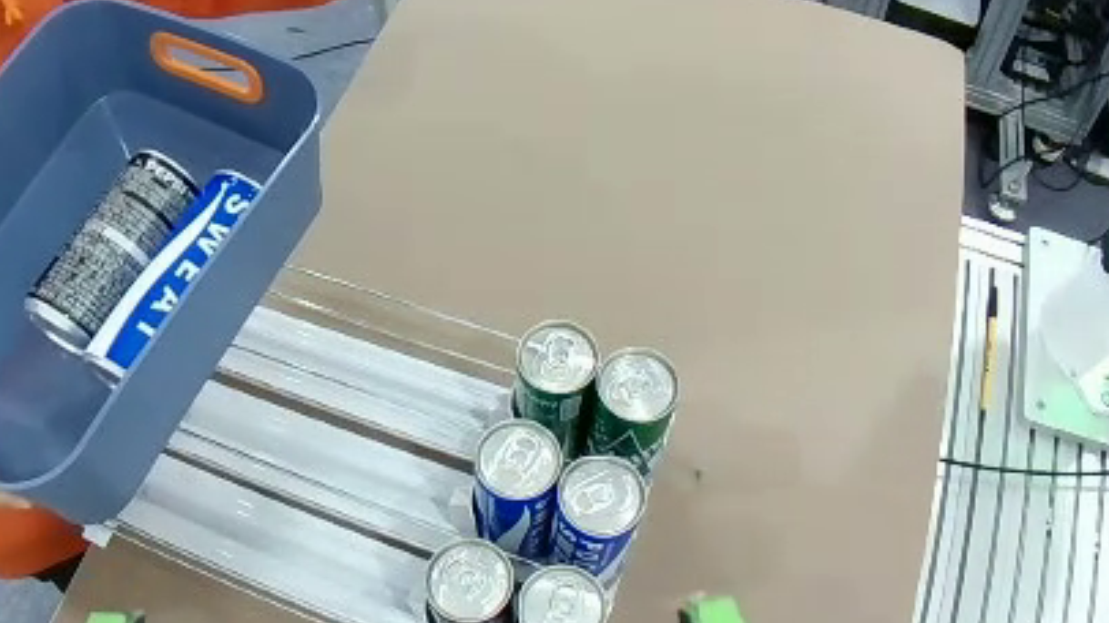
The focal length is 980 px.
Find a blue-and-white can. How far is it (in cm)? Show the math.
Position in the image: (517, 463)
Edges: (475, 481), (553, 494)
Size in the image = sqrt((553 - 475)^2 + (494 - 481)^2) = 79 px
Real size: about 4.6 cm
Distance = focal length * real size / size in the image = 980 * 4.6 / 79 = 57.1 cm
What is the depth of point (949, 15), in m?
1.863
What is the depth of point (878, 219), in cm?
81.7
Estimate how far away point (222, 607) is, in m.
0.676
